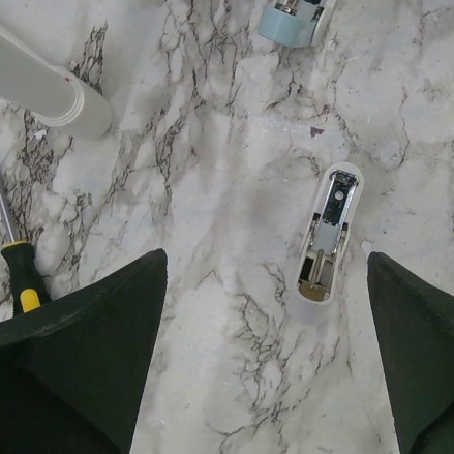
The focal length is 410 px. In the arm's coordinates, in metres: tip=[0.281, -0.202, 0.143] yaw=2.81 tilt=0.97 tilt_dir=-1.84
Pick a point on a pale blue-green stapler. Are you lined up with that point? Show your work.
Pale blue-green stapler: pixel (296, 22)
Spot straight below the gripper: (289, 256)
Error right in the picture: about 0.009 m
Error up in the picture: about 0.126 m
Picture right, in the arm's axes = (cos(yaw), sin(yaw)) = (cos(2.81), sin(2.81)) = (-0.946, 0.326)
Picture up, in the arm's axes = (-sin(yaw), cos(yaw)) = (-0.326, -0.946)
Move = error right * picture right + error up * picture up = 0.009 * (-0.946, 0.326) + 0.126 * (-0.326, -0.946) = (-0.050, -0.116) m
Goal = tip + move = (0.281, -0.202) + (-0.050, -0.116) = (0.231, -0.318) m
Distance to move = sqrt((-0.050)^2 + (-0.116)^2) = 0.126 m
Lined up (within 0.02 m)? 0.126 >= 0.02, so no
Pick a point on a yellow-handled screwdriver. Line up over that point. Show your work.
Yellow-handled screwdriver: pixel (27, 283)
Spot straight below the gripper: (289, 256)
Error right in the picture: about -0.173 m
Error up in the picture: about -0.018 m
Picture right, in the arm's axes = (cos(yaw), sin(yaw)) = (cos(2.81), sin(2.81)) = (-0.946, 0.326)
Picture up, in the arm's axes = (-sin(yaw), cos(yaw)) = (-0.326, -0.946)
Move = error right * picture right + error up * picture up = -0.173 * (-0.946, 0.326) + (-0.018) * (-0.326, -0.946) = (0.170, -0.039) m
Goal = tip + move = (0.281, -0.202) + (0.170, -0.039) = (0.451, -0.241) m
Distance to move = sqrt(0.170^2 + (-0.039)^2) = 0.174 m
Lined up already (within 0.02 m)? 0.174 >= 0.02, so no
